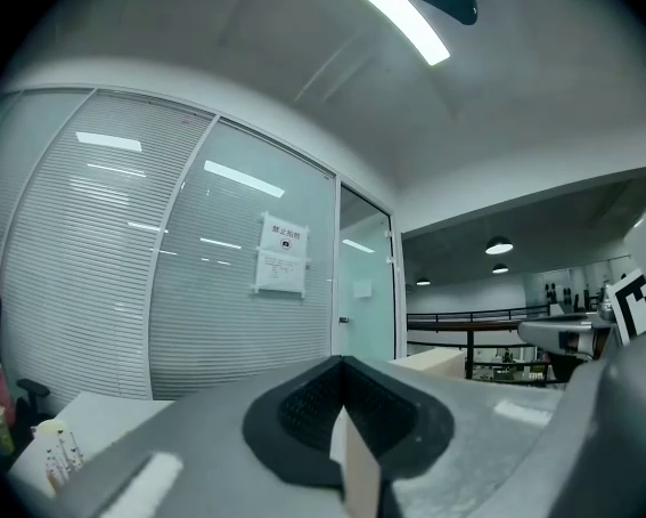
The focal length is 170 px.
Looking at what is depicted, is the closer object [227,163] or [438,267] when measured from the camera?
[227,163]

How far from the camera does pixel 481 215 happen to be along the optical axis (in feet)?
4.533

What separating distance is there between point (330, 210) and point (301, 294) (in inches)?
28.18

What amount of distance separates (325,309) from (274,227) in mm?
640

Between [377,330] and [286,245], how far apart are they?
140.1 centimetres

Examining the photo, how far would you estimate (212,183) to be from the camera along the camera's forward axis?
87.3cm

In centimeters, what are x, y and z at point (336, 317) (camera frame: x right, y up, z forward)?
(9.4, -42.0, 118.1)

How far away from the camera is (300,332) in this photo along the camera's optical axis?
101.4cm

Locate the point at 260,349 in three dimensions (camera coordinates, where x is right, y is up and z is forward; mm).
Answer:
(-353, -491, 854)

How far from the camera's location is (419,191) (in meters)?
1.914

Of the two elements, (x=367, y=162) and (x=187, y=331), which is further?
(x=367, y=162)

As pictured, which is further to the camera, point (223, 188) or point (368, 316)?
point (368, 316)

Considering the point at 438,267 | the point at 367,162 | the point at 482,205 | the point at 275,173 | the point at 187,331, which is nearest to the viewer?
the point at 187,331

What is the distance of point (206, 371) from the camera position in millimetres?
670

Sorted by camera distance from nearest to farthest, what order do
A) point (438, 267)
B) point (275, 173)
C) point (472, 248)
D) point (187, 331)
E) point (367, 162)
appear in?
point (187, 331), point (275, 173), point (367, 162), point (472, 248), point (438, 267)

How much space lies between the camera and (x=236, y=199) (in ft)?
3.104

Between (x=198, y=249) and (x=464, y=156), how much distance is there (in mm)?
2607

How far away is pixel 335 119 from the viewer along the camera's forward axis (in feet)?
5.472

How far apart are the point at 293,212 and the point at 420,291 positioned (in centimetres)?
571.3

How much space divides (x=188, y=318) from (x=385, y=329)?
1.736 m

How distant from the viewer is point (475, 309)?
395.9 centimetres

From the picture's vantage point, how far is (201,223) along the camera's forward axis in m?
0.811

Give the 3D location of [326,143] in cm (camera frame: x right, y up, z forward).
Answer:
(1.4, 111.5, 150.6)
